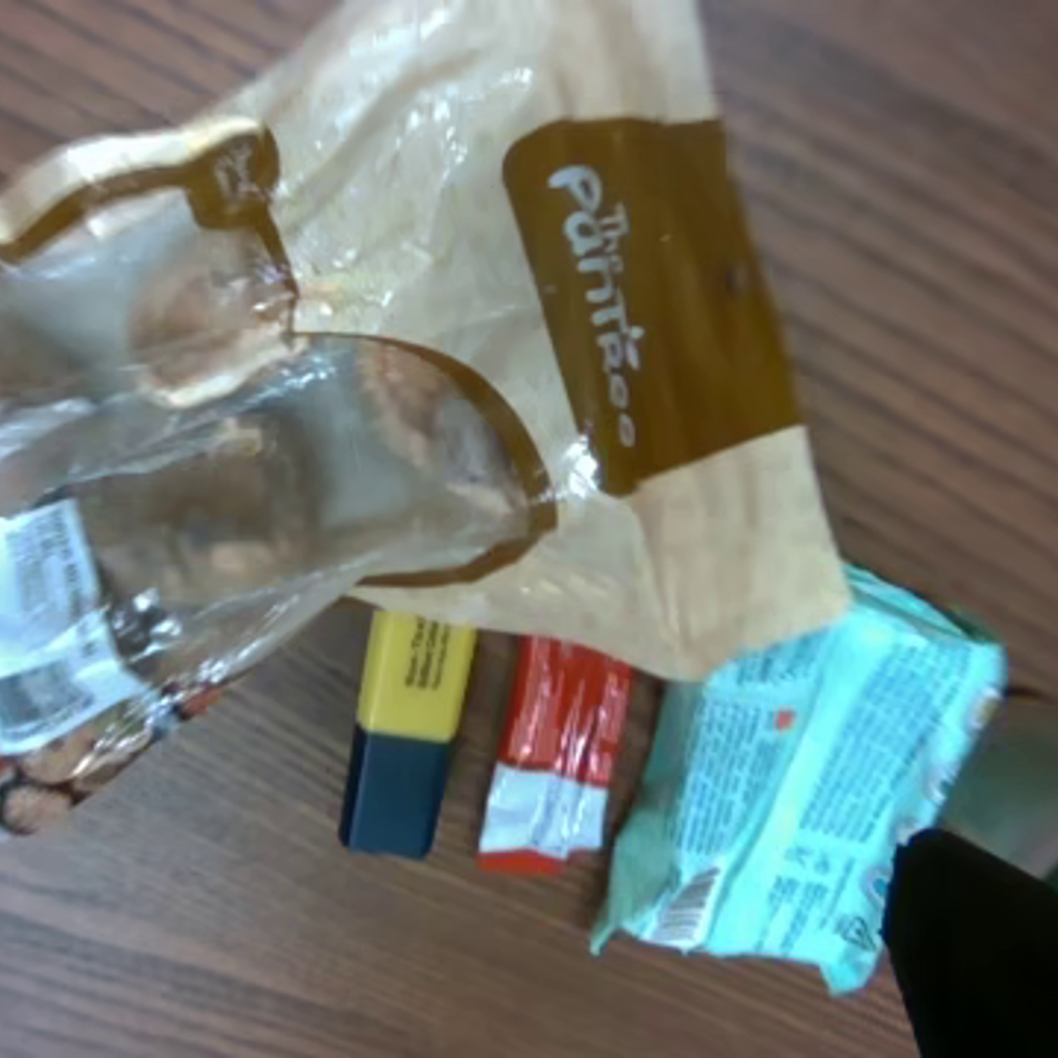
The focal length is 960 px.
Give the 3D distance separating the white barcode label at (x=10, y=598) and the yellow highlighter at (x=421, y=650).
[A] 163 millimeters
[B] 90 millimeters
B
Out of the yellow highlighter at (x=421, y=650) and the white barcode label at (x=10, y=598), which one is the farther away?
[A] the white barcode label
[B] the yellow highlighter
B
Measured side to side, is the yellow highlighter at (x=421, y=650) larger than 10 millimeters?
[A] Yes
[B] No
A
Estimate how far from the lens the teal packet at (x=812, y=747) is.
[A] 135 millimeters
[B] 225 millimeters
B
